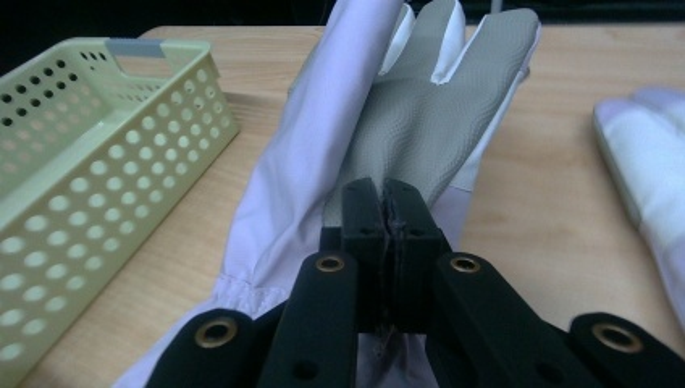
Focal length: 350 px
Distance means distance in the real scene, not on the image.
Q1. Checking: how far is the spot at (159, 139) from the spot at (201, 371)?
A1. Straight line: 24.4 centimetres.

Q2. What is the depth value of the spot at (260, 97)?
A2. That's 36.6 centimetres.

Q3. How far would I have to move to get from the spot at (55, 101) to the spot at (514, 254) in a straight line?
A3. My estimate is 44.4 centimetres.

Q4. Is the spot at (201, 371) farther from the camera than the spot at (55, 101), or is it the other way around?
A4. My answer is the spot at (55, 101).

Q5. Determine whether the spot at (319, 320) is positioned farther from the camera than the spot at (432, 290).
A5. No.

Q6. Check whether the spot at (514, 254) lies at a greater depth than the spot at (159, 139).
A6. No.

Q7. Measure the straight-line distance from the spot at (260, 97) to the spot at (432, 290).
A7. 33.0 centimetres or so.

